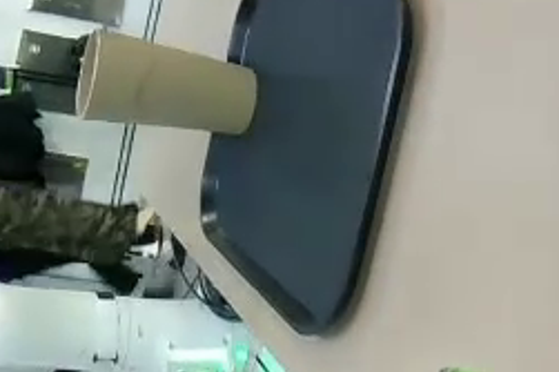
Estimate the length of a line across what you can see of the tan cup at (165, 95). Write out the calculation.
Real size ≈ 7.1 cm
Edge pixels: (158, 125), (177, 49)
Size in pixels = √((177 − 158)² + (125 − 49)²) = 78 px
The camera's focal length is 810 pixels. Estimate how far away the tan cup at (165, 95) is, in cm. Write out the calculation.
Depth = focal length × real size / size in pixels = 810 × 7.1 / 78 = 73.7 cm
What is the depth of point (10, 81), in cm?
420.5
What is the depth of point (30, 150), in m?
4.167
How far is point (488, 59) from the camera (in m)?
0.423
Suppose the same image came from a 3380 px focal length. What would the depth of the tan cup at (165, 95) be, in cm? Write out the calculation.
Depth = focal length × real size / size in pixels = 3380 × 7.1 / 78 = 307.7 cm
